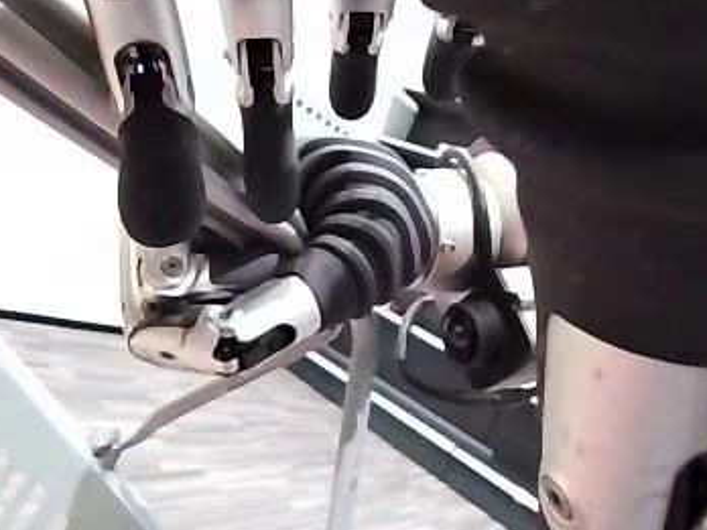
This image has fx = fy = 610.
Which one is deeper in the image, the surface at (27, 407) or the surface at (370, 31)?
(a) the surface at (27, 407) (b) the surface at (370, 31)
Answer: (a) the surface at (27, 407)
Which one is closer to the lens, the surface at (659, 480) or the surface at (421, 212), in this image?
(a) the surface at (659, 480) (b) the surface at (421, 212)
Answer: (a) the surface at (659, 480)
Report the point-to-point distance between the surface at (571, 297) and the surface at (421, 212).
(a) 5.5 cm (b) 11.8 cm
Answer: (b) 11.8 cm
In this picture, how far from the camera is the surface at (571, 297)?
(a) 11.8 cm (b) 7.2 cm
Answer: (b) 7.2 cm
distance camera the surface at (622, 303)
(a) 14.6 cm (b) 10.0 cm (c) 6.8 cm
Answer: (c) 6.8 cm
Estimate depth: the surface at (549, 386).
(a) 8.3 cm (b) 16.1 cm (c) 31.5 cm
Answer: (a) 8.3 cm
